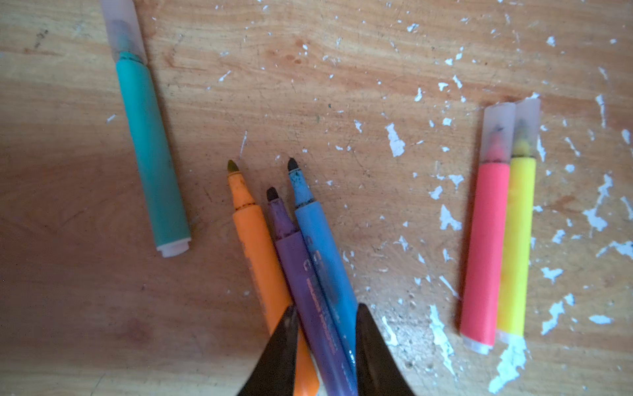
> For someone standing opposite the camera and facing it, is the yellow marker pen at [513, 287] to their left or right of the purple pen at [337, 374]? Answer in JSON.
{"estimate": "left"}
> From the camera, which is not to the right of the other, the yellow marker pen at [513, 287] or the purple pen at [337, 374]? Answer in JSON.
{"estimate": "the purple pen"}
